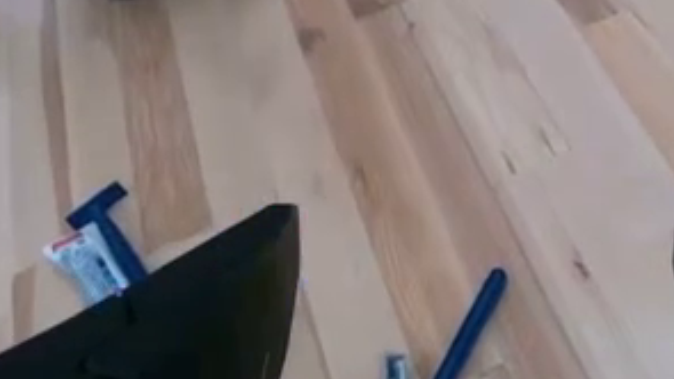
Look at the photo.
The distance between the lens and the point at 430,263 is 42.3 cm.
The range from the camera to the point at 620,323 is 37.7 cm.
Comparing the point at 421,119 with the point at 476,327, the nearer to the camera is the point at 476,327.
From the point at 307,60 to the point at 620,323 it is 27.3 cm.
